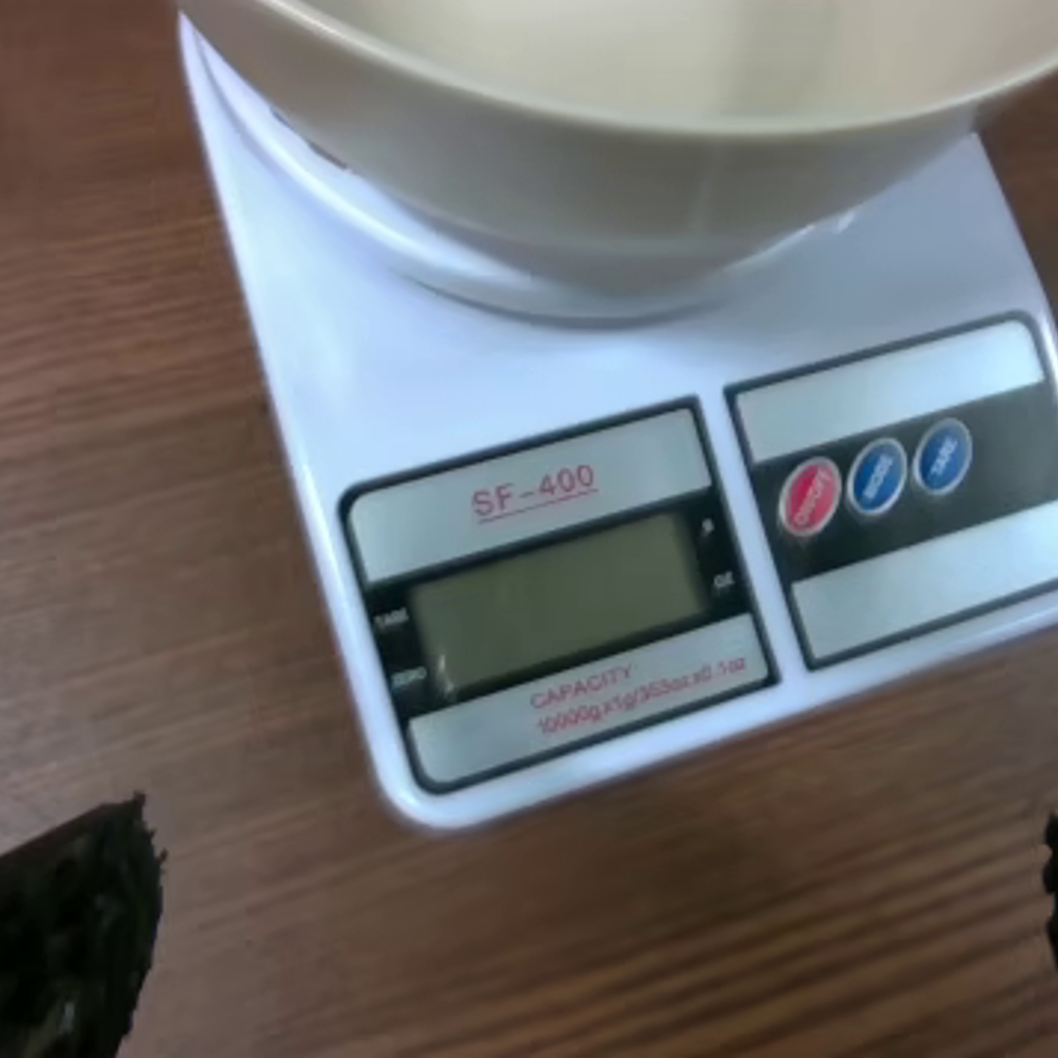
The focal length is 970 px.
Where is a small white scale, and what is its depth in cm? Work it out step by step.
Pixel: (674, 523)
Opposite edges: (283, 439), (1012, 222)
Apparent span = sqrt((1012 - 283)**2 + (439 - 222)**2) = 761 px
Actual span ~ 15.0 cm
Depth = focal length * actual span / apparent span = 970 * 15.0 / 761 = 19.1 cm
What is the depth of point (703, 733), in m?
0.174
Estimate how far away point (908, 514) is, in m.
0.185
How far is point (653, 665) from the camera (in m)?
0.173
